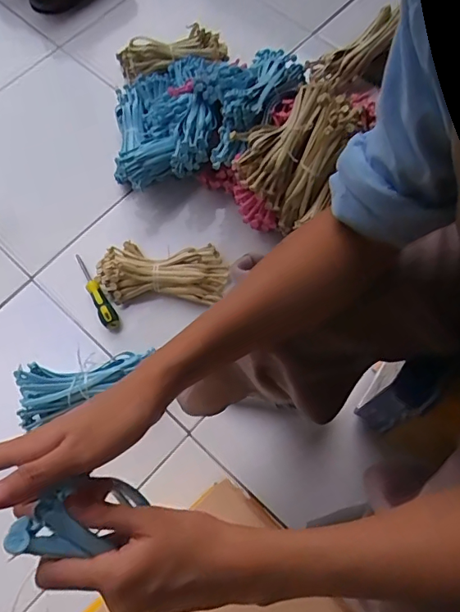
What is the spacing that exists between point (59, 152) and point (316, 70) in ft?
2.199

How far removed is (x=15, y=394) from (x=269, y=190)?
1.989ft

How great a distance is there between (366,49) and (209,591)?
36.97 inches

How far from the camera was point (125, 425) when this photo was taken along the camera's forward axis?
298 mm

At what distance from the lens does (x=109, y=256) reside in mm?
830

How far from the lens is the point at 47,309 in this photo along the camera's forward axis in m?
0.893

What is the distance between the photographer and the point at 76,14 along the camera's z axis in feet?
3.464

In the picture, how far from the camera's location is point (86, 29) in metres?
1.064

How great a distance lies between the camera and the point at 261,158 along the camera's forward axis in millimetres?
759

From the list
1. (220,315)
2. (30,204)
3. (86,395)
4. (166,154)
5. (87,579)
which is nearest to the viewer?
(87,579)

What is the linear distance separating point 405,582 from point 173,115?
77.5 cm

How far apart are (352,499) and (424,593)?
0.433 metres

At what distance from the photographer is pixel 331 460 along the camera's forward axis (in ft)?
2.425

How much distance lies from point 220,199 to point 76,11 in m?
0.546

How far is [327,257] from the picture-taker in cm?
37.1

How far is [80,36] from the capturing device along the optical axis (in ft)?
3.491

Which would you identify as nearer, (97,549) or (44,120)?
(97,549)

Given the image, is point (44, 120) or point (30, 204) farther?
point (30, 204)

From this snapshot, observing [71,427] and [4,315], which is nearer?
[71,427]

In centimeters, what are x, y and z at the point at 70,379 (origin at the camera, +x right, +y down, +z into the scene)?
(-24.4, 11.3, 75.2)

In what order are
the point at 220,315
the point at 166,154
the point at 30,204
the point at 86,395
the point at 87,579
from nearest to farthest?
the point at 87,579
the point at 220,315
the point at 86,395
the point at 166,154
the point at 30,204

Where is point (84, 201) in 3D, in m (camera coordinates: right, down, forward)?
(-0.412, -0.298, 1.398)

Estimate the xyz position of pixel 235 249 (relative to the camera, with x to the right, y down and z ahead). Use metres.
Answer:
(0.011, -0.107, 0.925)
